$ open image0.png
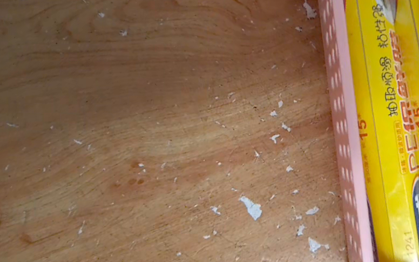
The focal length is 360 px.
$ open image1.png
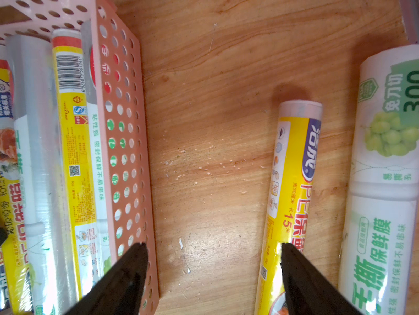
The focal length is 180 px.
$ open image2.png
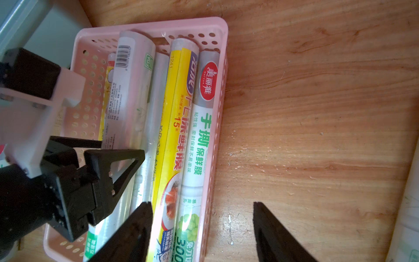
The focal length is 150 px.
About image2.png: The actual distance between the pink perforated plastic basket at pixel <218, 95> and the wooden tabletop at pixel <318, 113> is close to 15 cm.
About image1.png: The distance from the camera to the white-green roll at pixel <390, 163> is 14 cm.
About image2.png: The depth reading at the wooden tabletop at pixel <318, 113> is 21 cm.
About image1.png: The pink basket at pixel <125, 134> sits 18 cm from the camera.
